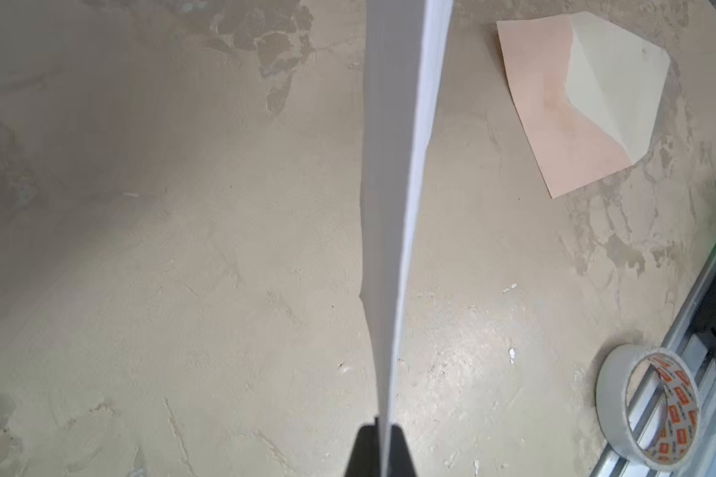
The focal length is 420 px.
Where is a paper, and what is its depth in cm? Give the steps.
Pixel: (587, 74)
Endpoints: (566, 14), (624, 167)
Size in the image = √((624 - 566)² + (167 - 14)²) = 164 px
Actual size ≈ 15.9 cm
Depth = focal length · actual size / size in the image = 420 · 15.9 / 164 = 40.7 cm
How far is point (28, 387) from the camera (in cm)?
23.1
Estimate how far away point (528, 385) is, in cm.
32.9
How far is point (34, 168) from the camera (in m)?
0.25
